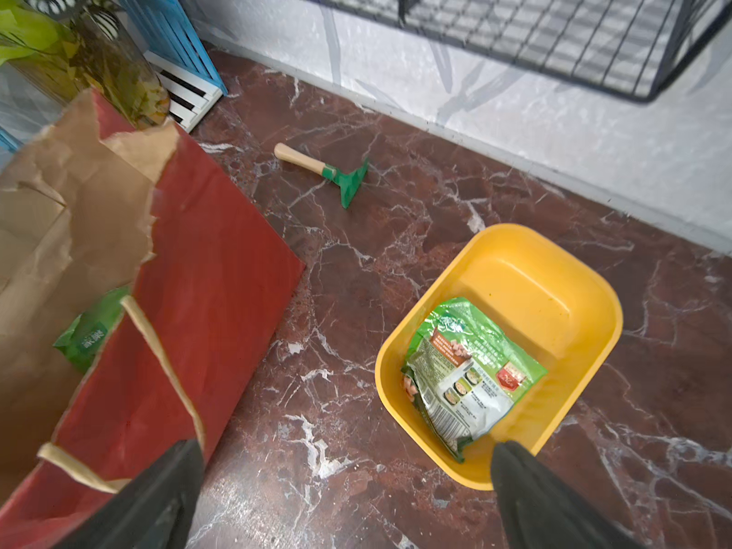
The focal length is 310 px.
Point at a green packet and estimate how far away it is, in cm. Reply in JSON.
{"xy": [471, 372], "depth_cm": 35.5}
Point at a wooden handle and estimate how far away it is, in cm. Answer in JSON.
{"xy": [285, 153], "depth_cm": 48.4}
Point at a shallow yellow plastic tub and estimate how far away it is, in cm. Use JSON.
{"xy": [551, 302], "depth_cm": 37.4}
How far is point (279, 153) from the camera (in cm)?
48.7
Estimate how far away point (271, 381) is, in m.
0.40
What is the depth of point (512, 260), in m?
0.39
